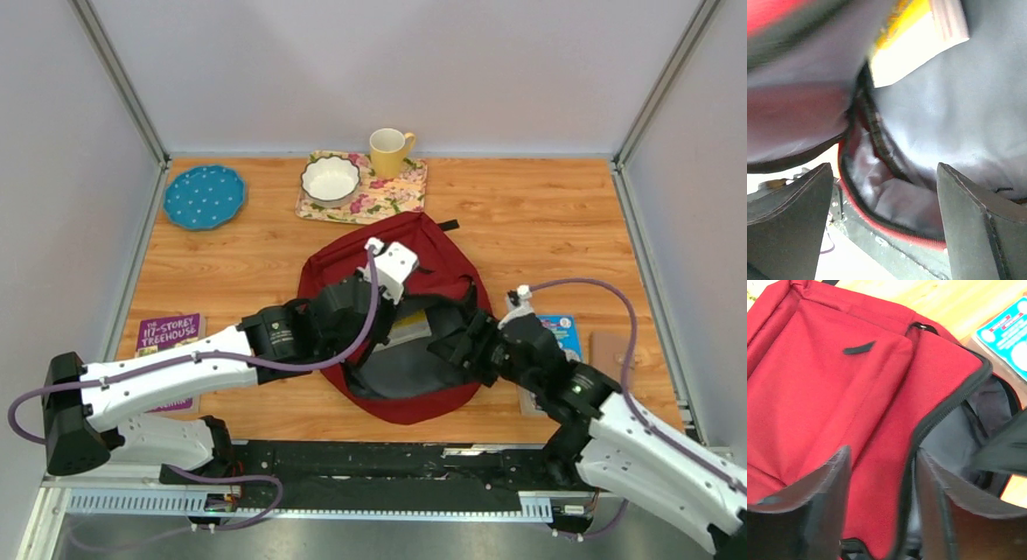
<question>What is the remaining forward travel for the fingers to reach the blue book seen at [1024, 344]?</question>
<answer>Approximately 259 mm.</answer>
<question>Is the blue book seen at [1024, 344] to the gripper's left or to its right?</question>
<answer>Right, that's it.</answer>
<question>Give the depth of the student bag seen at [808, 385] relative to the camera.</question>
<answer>That's 359 mm.</answer>
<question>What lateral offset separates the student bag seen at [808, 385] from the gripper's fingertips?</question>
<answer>Close to 108 mm to the left.</answer>
